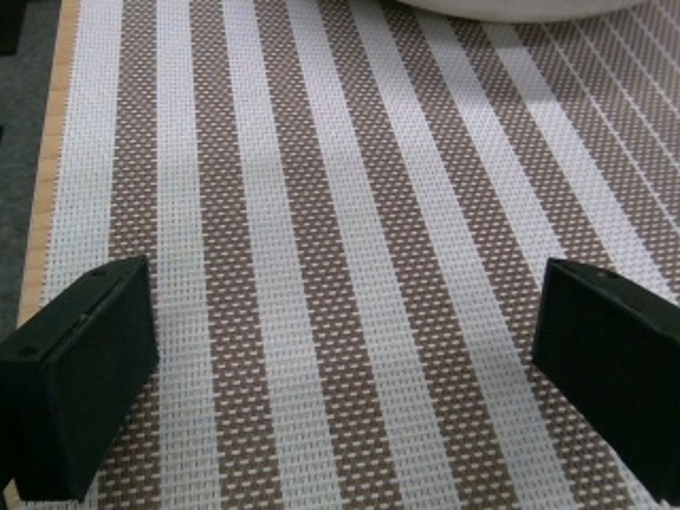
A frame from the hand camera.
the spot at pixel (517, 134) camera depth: 0.14 metres.
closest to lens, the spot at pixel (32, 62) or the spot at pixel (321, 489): The spot at pixel (321, 489).
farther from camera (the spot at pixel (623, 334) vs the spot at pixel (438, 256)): The spot at pixel (438, 256).
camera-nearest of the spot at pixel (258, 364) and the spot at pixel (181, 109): The spot at pixel (258, 364).
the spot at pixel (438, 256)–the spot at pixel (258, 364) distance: 0.05 metres.
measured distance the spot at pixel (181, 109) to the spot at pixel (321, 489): 0.11 metres.
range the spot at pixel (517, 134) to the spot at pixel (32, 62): 1.24 metres.
